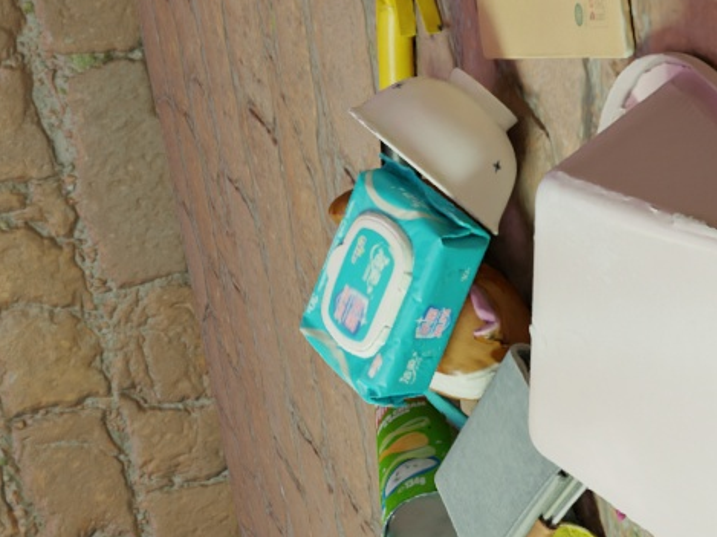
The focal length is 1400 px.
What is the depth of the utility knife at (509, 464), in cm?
96.8
